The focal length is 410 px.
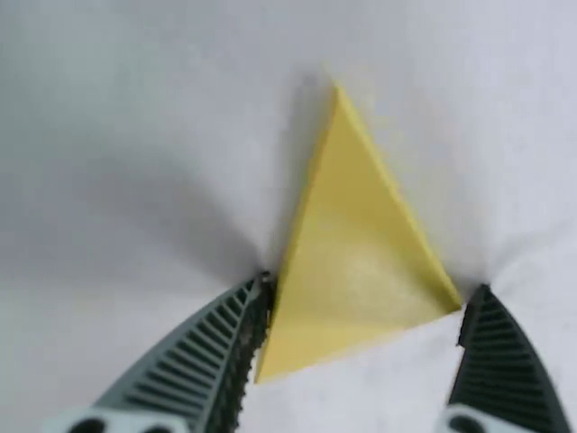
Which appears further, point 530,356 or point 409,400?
point 409,400

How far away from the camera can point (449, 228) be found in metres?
0.101

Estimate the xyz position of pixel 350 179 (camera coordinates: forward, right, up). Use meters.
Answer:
(0.094, 0.014, 0.008)

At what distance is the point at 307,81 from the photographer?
0.079 metres

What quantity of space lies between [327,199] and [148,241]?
0.155 feet

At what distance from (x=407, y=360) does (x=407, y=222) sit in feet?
0.184

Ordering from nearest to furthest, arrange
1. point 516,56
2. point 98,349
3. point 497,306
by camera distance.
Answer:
point 516,56
point 497,306
point 98,349

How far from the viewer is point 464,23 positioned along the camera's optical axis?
72mm

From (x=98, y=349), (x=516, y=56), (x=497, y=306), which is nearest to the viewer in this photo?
(x=516, y=56)

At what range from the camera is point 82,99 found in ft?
0.266

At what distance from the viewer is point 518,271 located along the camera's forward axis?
107 mm

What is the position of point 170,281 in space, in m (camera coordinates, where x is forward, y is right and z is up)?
(0.113, -0.033, -0.018)

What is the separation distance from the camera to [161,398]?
0.081 m

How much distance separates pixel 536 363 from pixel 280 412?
9.4 centimetres

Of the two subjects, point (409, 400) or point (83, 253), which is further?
point (409, 400)

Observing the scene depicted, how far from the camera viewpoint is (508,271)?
0.108 meters

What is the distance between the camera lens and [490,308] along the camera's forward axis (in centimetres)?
10.7

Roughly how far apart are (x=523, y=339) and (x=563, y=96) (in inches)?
2.16

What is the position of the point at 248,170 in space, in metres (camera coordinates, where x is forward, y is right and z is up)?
(0.092, -0.009, 0.010)

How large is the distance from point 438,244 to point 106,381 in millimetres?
119

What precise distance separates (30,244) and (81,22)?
0.060 metres

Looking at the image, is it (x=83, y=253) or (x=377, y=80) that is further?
(x=83, y=253)

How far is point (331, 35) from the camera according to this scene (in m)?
0.073
